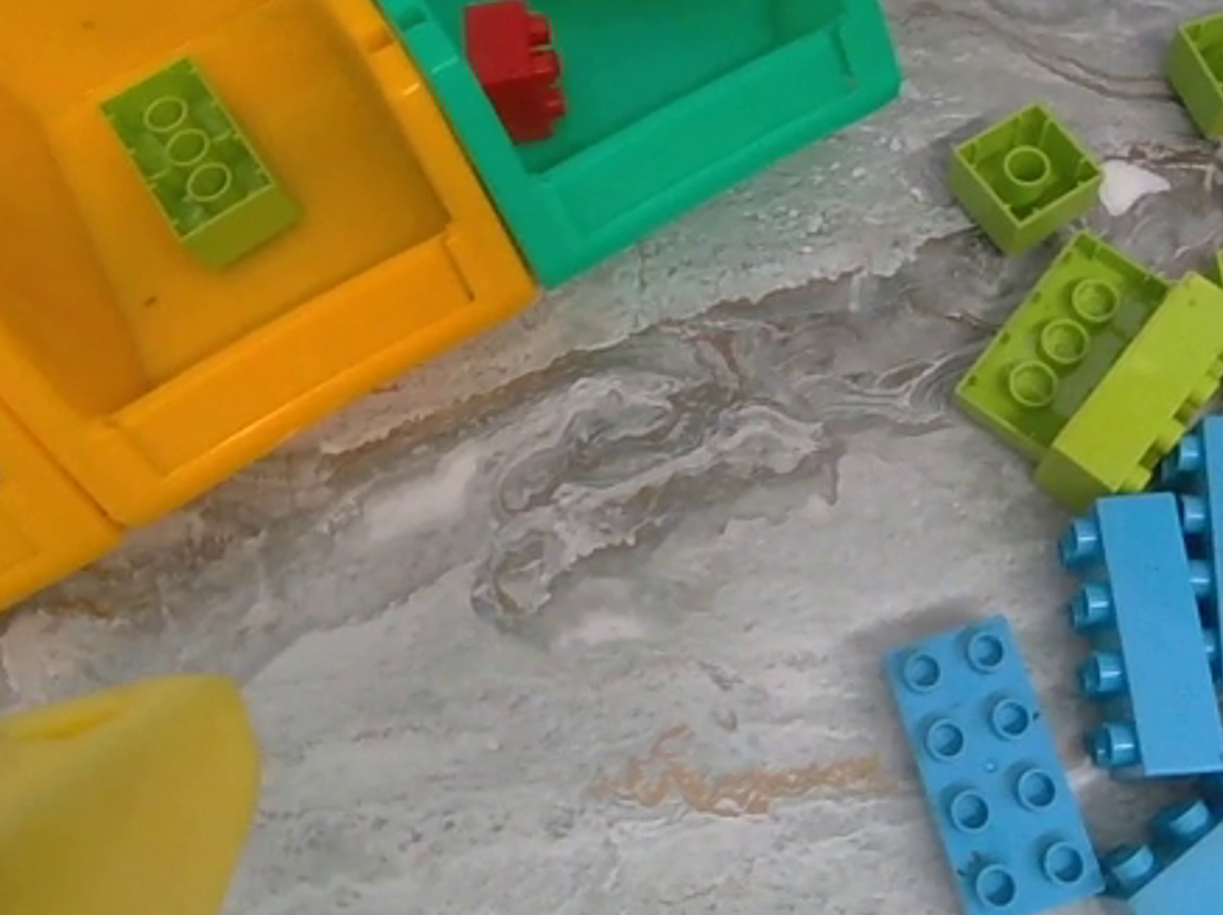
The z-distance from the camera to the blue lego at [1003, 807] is 25 centimeters.
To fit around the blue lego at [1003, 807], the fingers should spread 3 centimeters.
